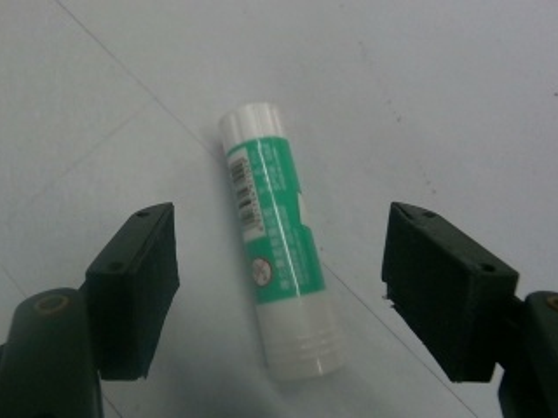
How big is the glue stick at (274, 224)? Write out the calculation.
True size ≈ 9.6 cm
Edges: (247, 106), (309, 377)
Size in pixels = √((309 - 247)² + (377 - 106)²) = 278 px
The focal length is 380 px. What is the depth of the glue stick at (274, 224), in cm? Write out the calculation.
Distance = focal length × true size / size in pixels = 380 × 9.6 / 278 = 13.1 cm
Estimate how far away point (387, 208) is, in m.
0.158
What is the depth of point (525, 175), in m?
0.163
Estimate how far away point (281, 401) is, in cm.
14.1
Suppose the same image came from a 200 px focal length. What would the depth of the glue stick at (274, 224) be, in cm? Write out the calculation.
Distance = focal length × true size / size in pixels = 200 × 9.6 / 278 = 6.9 cm
